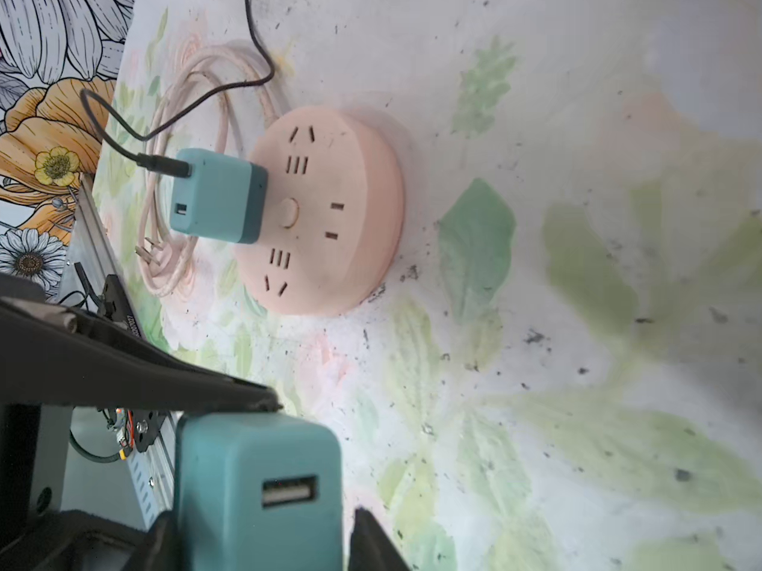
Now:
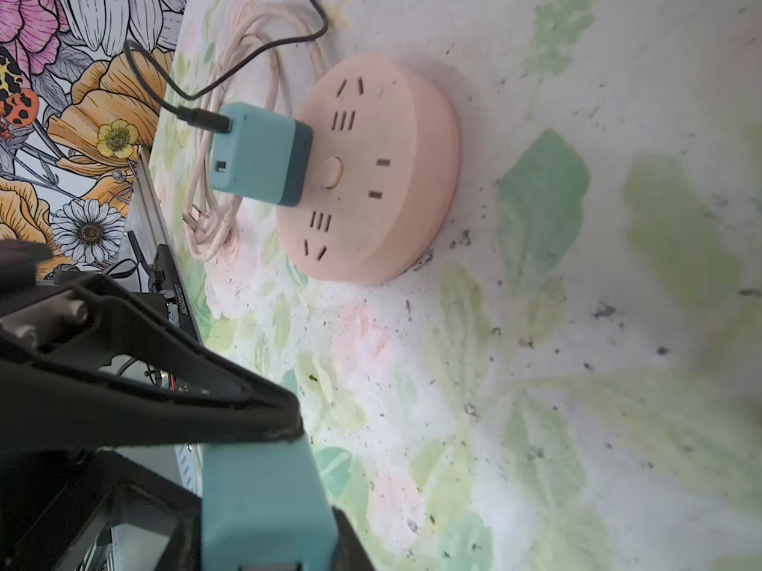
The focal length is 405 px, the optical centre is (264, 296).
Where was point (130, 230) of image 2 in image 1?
[76, 261]
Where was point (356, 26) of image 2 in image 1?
[301, 73]
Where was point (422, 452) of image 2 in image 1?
[387, 471]
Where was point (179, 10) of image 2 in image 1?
[119, 40]
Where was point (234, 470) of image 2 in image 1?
moved
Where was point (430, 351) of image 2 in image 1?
[388, 376]
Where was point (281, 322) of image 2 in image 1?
[242, 352]
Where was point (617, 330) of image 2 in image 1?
[546, 354]
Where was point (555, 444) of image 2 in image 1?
[502, 456]
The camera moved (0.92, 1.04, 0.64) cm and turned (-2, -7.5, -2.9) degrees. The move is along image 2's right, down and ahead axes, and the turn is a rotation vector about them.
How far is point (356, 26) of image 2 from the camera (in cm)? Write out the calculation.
In image 1: (301, 73)
Lens distortion: small, but non-square pixels can throw off triangulation
Estimated depth: about 23.2 cm
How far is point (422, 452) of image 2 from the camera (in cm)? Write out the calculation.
In image 1: (387, 471)
Lens distortion: small, but non-square pixels can throw off triangulation
Estimated depth: about 18.5 cm
